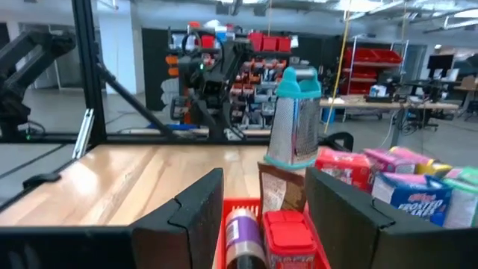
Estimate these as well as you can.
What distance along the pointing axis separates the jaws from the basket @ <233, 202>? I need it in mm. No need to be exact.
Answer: 203 mm
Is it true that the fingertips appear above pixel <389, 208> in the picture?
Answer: yes
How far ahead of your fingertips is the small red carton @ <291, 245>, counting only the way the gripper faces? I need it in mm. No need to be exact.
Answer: 84 mm
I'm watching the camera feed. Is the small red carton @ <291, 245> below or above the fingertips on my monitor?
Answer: below
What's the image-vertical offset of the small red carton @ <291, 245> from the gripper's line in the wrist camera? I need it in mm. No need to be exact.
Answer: 125 mm down
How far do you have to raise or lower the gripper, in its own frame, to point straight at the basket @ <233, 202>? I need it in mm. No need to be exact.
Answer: 162 mm down
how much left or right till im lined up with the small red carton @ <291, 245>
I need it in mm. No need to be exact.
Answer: 39 mm to the right
